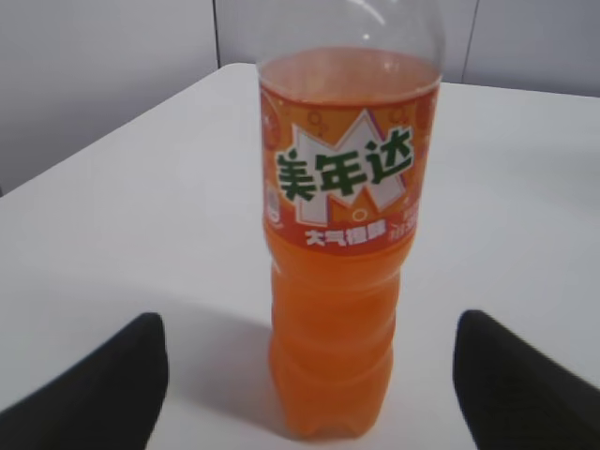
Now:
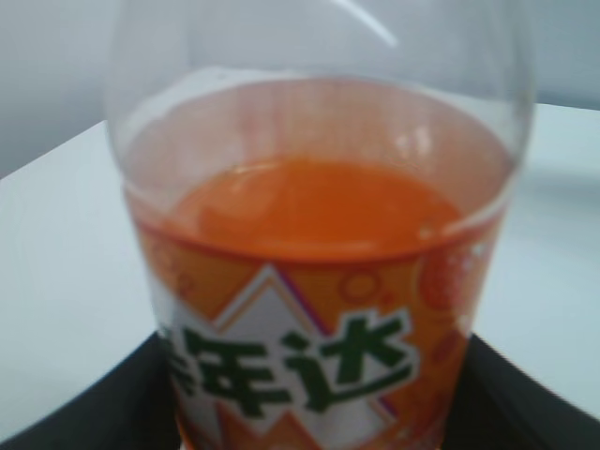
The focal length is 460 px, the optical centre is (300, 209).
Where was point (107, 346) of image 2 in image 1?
[184, 257]
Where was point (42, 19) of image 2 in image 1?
[102, 26]
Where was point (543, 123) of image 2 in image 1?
[522, 107]
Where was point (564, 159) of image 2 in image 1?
[536, 134]
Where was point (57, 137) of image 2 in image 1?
[112, 125]
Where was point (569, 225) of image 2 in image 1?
[532, 181]
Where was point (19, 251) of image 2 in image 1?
[107, 201]
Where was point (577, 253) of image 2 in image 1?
[534, 200]
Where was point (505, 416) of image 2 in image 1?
on the gripper
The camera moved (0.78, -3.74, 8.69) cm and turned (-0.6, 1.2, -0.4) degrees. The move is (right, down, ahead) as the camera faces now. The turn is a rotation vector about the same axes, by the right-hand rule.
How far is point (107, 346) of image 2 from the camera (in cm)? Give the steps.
Match in image 1: (184, 257)
Lens distortion: small
Corrected for the turn = (184, 257) rotated by (0.6, -1.2, 0.4) degrees = (174, 252)
Parallax in y = 252 - 346 = -94 px
Pixels from centre = 252 - 209 = 43 px
Depth = (focal length * move down - pixels from centre * move ahead) / parallax = (460 * (-3.74) - 43 * 8.69) / (-94) = (-1720.4 - 373.67) / (-94) = -2094.07 / (-94) = 22.3 cm
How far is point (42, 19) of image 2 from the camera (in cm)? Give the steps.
Match in image 1: (102, 26)
Lens distortion: small
Corrected for the turn = (102, 26) rotated by (0.6, -1.2, 0.4) degrees = (91, 17)
Parallax in x = 91 - 42 = 49 px
Pixels from centre = 91 - 300 = -209 px
Depth = (focal length * move right - pixels from centre * move ahead) / parallax = (460 * 0.78 - (-209) * 8.69) / 49 = (358.8 - (-1816.21)) / 49 = 2175.01 / 49 = 44.4 cm
